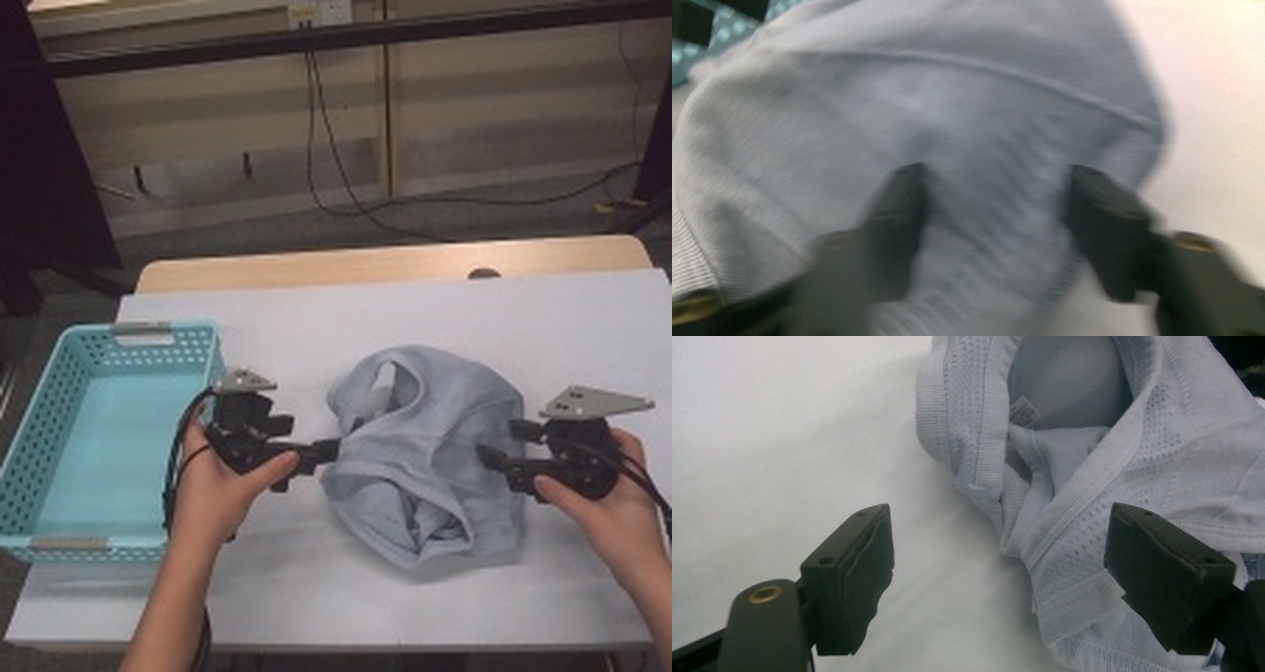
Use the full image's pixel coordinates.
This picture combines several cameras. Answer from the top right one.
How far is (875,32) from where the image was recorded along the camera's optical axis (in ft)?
0.331

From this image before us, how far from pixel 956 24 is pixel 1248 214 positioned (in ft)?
0.517

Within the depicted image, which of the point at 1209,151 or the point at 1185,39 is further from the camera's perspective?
the point at 1185,39

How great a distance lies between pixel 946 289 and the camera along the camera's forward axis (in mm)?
95

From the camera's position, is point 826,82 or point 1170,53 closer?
point 826,82

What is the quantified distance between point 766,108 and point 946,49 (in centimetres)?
6.7

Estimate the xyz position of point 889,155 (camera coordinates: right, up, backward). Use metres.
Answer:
(-0.026, 0.004, -0.101)

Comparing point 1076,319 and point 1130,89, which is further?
point 1076,319

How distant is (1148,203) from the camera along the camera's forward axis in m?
0.151

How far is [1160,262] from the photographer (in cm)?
6.3

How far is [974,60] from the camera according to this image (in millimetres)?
100

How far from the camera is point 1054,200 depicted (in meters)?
0.098

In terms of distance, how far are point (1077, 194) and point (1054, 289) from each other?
0.035 metres

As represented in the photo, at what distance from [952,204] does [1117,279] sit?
5.1 centimetres

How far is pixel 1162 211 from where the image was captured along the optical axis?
147mm

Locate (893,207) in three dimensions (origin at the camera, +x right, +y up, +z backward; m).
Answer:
(-0.018, -0.010, -0.072)

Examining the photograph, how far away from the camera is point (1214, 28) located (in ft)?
0.764
